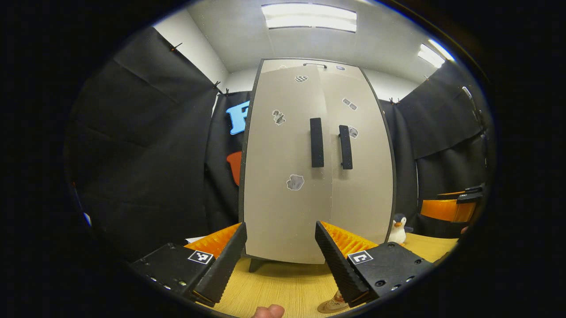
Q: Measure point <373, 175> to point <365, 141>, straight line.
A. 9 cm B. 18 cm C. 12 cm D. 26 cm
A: C
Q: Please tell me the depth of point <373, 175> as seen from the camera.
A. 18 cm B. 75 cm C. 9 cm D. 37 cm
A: D
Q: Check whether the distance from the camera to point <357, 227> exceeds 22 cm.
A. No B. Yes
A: B
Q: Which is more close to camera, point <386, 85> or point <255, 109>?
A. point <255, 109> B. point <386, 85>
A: A
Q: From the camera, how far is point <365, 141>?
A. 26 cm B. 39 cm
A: B
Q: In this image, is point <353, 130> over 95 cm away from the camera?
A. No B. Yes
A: A
